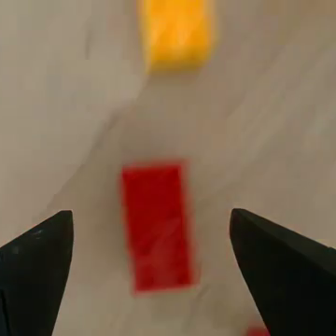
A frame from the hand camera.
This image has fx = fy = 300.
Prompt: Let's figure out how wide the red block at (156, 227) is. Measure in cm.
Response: 2.9

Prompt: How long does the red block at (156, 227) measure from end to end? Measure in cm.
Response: 6.0

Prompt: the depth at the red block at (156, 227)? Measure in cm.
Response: 14.1

